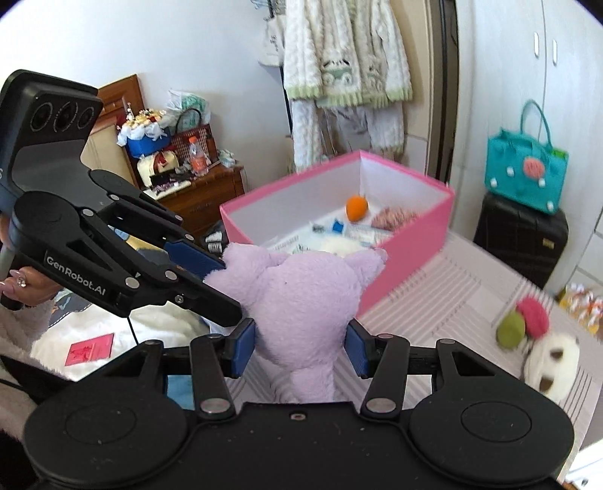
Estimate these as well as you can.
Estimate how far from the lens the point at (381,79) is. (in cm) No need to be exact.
roughly 96cm

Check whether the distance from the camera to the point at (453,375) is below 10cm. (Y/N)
Y

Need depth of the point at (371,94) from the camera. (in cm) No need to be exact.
roughly 96cm

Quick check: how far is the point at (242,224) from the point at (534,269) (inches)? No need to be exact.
roughly 38in

